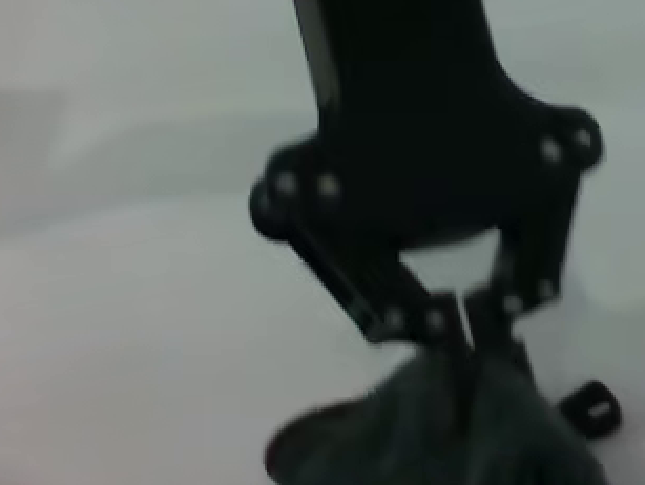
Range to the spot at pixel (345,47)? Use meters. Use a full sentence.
The z-distance from the camera to the spot at pixel (345,47) is 0.313 m.
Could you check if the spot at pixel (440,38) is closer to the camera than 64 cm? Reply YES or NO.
YES
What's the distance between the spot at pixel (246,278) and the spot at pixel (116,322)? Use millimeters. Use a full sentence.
The spot at pixel (116,322) lies at a distance from the spot at pixel (246,278) of about 50 mm.
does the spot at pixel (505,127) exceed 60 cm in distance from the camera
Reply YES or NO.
NO
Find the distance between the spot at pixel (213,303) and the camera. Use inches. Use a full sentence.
The distance from the camera to the spot at pixel (213,303) is 18.9 in.
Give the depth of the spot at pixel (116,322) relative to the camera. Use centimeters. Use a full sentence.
From where the picture was taken, the spot at pixel (116,322) is about 47.3 cm away.
